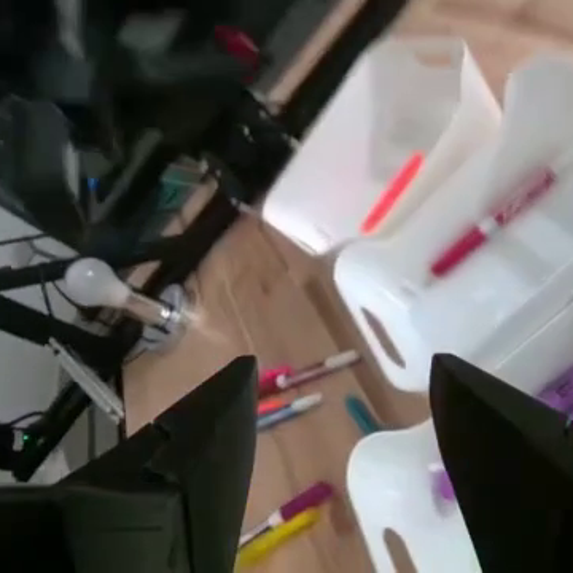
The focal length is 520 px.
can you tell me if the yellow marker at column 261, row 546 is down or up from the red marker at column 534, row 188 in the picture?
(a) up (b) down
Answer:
b
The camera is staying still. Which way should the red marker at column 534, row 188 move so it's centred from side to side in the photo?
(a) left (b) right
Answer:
a
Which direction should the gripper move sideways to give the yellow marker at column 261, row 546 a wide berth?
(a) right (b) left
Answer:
a
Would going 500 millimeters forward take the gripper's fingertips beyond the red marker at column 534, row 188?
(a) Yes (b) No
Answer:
a
